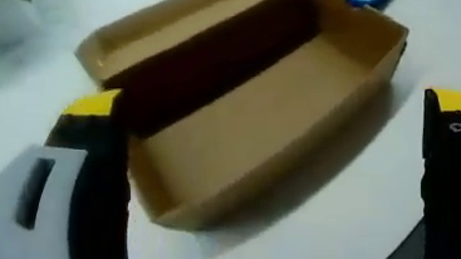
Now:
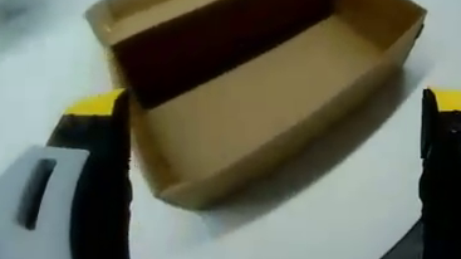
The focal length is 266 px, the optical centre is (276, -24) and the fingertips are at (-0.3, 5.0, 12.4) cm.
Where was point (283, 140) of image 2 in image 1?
[278, 158]
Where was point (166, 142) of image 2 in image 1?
[162, 167]
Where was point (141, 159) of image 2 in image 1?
[137, 186]
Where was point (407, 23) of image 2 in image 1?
[390, 43]
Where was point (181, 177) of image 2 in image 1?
[178, 201]
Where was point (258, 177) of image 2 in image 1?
[255, 195]
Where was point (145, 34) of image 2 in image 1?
[135, 68]
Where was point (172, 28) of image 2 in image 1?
[162, 59]
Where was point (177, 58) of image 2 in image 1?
[168, 88]
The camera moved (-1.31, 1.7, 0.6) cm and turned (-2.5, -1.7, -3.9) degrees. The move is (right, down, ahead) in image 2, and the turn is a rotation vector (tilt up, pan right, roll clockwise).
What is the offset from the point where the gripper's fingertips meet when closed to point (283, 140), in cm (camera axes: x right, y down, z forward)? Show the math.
Same point in image 1: (278, 158)
Lens distortion: too large to triangulate
Depth ≈ 16.1 cm
Right of the camera ≈ 0.5 cm
Down from the camera ≈ 11.5 cm
From the fingertips = (right, down, depth) - fingertips = (0.5, 11.5, 16.1) - (-0.3, 5.0, 12.4) = (0.8, 6.5, 3.7) cm
Would closing now pinch that exact spot? no
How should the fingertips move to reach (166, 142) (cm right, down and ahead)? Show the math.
Same point in image 1: (162, 167)
Lens distortion: too large to triangulate
Depth ≈ 21.2 cm
Right of the camera ≈ -11.0 cm
Down from the camera ≈ 16.7 cm
From the fingertips = (right, down, depth) - fingertips = (-11.0, 16.7, 21.2) - (-0.3, 5.0, 12.4) = (-10.7, 11.7, 8.8) cm
Would closing now pinch that exact spot? no
